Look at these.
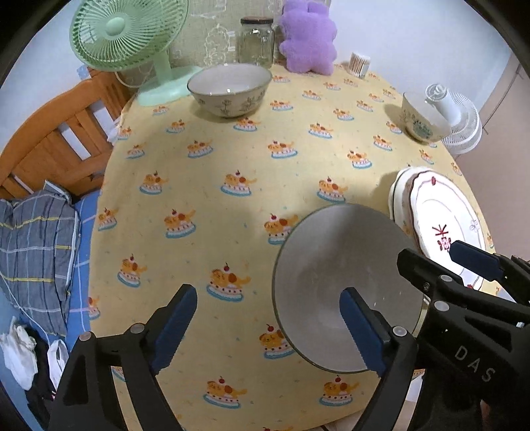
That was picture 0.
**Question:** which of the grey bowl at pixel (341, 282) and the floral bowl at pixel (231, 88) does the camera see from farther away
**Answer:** the floral bowl

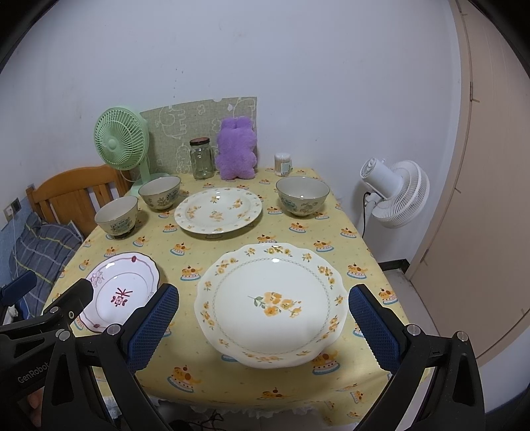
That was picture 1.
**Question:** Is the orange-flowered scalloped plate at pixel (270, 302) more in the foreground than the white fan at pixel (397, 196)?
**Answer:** yes

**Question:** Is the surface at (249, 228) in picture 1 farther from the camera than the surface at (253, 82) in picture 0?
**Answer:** yes

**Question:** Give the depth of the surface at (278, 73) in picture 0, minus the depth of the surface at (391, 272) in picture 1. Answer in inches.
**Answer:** -33.7 inches

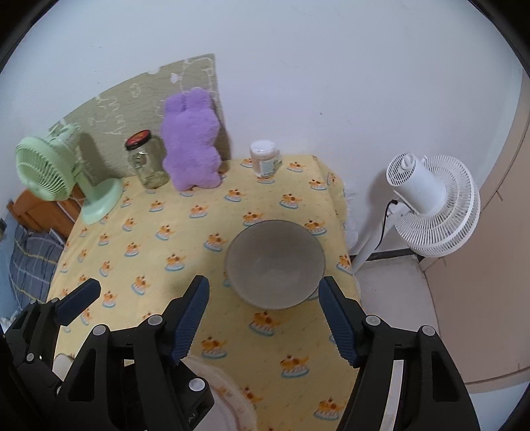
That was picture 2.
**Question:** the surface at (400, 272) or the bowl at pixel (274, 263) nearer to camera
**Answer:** the bowl at pixel (274, 263)

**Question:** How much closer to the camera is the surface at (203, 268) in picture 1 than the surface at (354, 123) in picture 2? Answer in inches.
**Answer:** 3.1 inches

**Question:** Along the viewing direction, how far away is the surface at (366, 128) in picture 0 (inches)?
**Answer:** 11.8 inches

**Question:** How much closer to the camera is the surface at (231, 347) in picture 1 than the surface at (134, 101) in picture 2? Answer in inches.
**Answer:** 5.4 inches

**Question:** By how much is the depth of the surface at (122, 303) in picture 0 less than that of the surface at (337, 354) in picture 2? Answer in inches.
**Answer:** 2.2 inches

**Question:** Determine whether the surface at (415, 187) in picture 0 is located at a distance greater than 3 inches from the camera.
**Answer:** yes

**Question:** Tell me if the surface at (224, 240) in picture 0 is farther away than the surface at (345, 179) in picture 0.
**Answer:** no

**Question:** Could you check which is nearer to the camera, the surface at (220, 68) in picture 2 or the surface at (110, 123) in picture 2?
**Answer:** the surface at (220, 68) in picture 2

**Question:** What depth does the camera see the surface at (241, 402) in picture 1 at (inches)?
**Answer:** 6.7 inches

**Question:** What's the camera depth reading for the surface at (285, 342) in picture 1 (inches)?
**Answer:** 9.1 inches

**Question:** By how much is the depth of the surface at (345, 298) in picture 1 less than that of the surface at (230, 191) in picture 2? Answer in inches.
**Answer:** 6.8 inches

